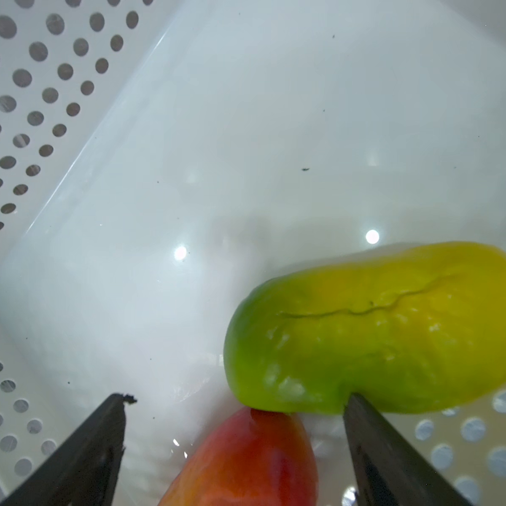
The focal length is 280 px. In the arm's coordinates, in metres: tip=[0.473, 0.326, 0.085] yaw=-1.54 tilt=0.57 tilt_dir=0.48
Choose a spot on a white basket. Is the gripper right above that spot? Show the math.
White basket: at (270, 129)
Spot straight below the gripper: (251, 384)
Offset right in the picture ≈ 0.002 m
Offset up in the picture ≈ 0.117 m
Picture right, in the arm's axes = (cos(yaw), sin(yaw)) = (cos(-1.54), sin(-1.54)) = (0.031, -1.000)
Picture up, in the arm's axes = (-sin(yaw), cos(yaw)) = (1.000, 0.031)
Move = offset right × picture right + offset up × picture up = 0.002 × (0.031, -1.000) + 0.117 × (1.000, 0.031) = (0.117, 0.002) m
Target = tip + move = (0.473, 0.326) + (0.117, 0.002) = (0.590, 0.328) m
Distance to move = √(0.117² + 0.002²) = 0.117 m
Lined up (within 0.02 m)? 0.117 ≥ 0.02, so no
